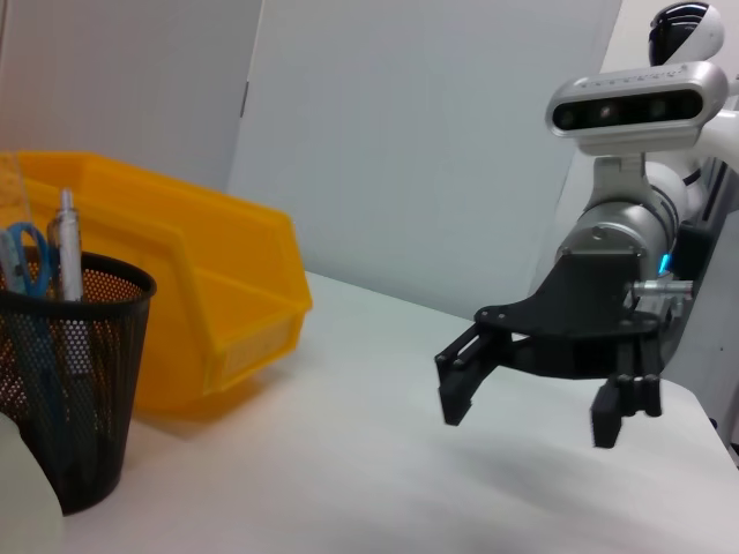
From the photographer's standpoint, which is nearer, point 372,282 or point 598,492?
point 598,492

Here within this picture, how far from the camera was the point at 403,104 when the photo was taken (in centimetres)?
83.3

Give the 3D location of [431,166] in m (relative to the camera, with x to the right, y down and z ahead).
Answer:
(0.083, -0.135, 0.838)

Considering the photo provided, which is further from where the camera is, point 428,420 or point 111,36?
point 111,36

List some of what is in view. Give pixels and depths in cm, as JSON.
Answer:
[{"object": "holder", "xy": [62, 381], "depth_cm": 30.8}]

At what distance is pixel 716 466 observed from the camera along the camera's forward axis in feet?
1.883

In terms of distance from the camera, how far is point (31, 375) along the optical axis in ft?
0.994

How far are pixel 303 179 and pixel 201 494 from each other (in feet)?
1.856

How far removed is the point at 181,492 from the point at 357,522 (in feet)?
0.306

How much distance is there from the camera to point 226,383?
0.429m

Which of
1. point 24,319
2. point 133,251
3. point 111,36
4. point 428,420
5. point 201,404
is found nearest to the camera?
point 24,319

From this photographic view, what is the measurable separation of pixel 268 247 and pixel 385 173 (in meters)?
0.364

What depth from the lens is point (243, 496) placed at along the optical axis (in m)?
0.376

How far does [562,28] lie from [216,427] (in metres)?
0.587

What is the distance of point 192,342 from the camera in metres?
0.405

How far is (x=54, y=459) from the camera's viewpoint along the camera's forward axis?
1.041 feet

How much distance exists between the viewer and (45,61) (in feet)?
1.768

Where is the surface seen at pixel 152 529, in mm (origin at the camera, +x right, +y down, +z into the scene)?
(-98, 117, 333)
